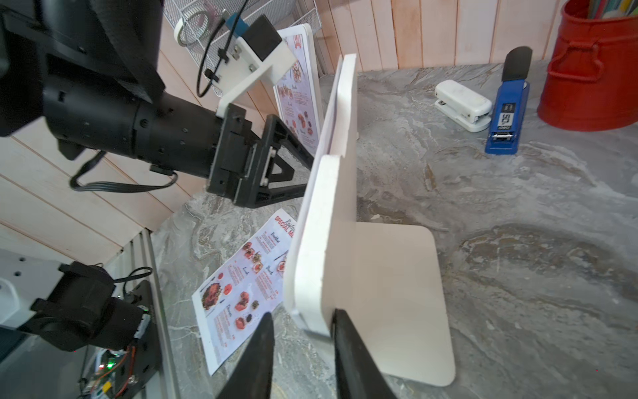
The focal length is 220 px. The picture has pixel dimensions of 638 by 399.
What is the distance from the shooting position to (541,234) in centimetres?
22.4

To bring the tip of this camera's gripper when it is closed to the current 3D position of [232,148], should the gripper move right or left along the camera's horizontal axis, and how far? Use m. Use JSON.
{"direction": "left", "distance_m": 0.056}

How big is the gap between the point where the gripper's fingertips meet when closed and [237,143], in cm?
12.5

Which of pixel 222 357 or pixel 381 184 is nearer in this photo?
pixel 222 357

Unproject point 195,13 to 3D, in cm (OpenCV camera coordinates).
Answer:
(-23.5, -36.4, 47.3)

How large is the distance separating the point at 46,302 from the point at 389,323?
400 millimetres

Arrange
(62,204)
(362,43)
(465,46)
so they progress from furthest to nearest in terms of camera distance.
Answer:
(362,43)
(62,204)
(465,46)

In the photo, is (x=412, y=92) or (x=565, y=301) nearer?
(x=565, y=301)

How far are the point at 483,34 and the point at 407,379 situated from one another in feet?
1.859

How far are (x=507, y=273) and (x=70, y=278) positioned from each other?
1.685 feet

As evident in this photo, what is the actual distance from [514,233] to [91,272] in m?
0.535

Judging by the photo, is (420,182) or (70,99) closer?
(70,99)

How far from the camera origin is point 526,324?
0.624ft

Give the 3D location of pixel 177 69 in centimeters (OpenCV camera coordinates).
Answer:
(-32.0, -29.7, 55.7)

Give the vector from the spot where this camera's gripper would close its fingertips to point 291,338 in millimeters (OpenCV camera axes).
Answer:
(-18, 109, 173)

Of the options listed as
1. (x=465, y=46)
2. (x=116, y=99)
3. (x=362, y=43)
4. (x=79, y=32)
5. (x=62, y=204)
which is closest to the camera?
(x=79, y=32)

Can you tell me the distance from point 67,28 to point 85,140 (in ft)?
0.217

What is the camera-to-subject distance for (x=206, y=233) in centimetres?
48.3

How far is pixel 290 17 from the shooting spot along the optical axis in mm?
612

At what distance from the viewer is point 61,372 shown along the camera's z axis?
40.5 cm

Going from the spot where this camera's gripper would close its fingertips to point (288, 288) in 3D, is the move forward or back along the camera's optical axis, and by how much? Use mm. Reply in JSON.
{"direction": "back", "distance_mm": 26}

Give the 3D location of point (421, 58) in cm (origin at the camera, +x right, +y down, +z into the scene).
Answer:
(28.1, -31.5, 54.1)

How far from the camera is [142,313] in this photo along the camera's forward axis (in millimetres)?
375

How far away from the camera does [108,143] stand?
0.545ft

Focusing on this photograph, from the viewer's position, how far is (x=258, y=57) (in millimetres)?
195

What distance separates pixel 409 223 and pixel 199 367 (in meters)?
0.332

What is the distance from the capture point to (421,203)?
0.996 feet
